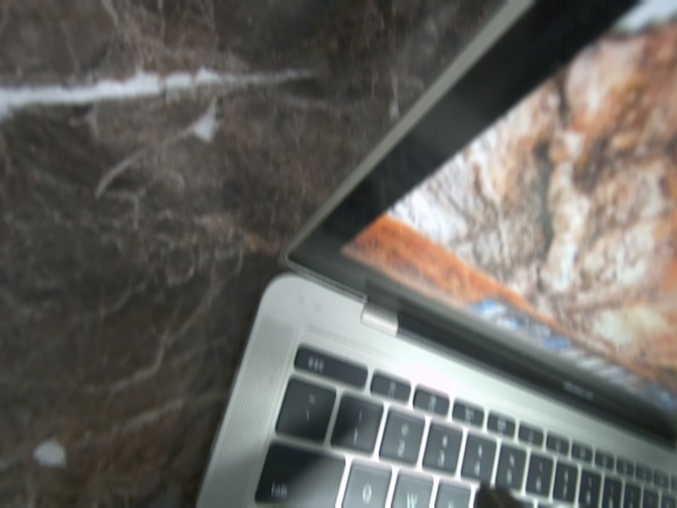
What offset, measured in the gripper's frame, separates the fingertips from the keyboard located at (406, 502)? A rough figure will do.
In gripper coordinates, the offset from the fingertips to the keyboard located at (406, 502) is 0.03 meters right, 0.02 meters down and 0.02 meters forward.
